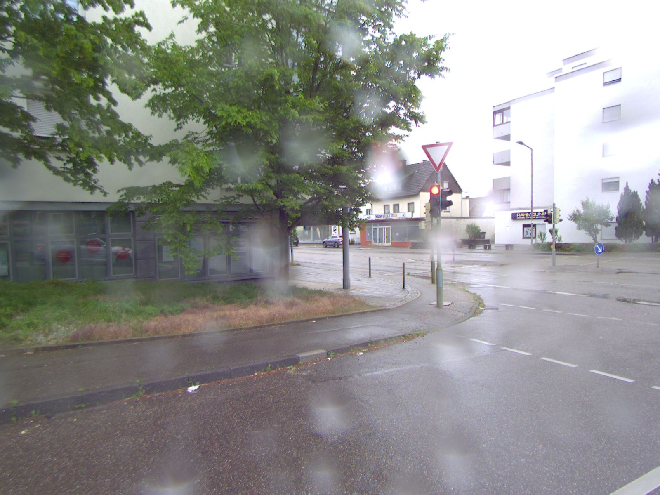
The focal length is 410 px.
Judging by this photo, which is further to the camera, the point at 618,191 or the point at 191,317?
the point at 618,191

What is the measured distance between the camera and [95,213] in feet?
35.3

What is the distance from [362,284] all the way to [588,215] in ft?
80.5

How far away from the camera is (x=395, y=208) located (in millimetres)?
54535

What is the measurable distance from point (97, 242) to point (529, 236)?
107 ft

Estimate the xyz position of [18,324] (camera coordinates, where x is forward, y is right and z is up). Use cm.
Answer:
(560, -432, -103)

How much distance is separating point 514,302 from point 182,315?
9.35 m

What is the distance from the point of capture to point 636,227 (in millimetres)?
29142

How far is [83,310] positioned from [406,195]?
48.3 m

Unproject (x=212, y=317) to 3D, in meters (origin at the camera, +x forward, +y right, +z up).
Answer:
(7.03, -2.04, -1.16)

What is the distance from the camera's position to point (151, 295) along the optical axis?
26.9ft

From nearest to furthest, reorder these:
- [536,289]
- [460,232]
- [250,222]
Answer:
1. [250,222]
2. [536,289]
3. [460,232]

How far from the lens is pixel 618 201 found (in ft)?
97.6

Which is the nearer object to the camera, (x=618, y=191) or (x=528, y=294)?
(x=528, y=294)

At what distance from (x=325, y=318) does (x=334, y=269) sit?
14.0m

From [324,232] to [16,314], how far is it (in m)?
59.3

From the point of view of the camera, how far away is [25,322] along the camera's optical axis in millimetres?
5808

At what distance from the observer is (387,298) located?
11.7 m

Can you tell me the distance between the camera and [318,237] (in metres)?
65.2

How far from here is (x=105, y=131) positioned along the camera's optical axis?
21.8 feet

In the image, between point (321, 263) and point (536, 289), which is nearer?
point (536, 289)

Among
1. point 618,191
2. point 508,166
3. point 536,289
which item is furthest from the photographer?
point 508,166

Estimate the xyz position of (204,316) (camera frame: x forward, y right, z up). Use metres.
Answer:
(6.74, -2.08, -1.10)
